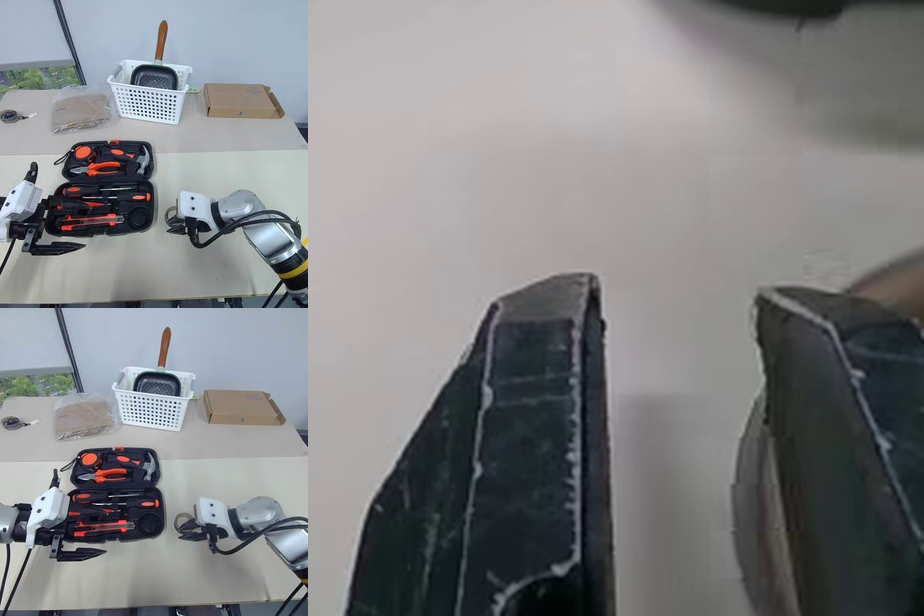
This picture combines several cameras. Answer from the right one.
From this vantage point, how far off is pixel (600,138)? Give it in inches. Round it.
approx. 5 in
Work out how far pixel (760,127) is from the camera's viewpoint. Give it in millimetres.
approx. 139 mm
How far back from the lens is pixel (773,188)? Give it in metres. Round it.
approx. 0.14 m
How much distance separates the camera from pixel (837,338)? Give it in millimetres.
approx. 90 mm
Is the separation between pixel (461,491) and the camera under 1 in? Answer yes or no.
no
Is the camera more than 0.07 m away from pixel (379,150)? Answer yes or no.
yes
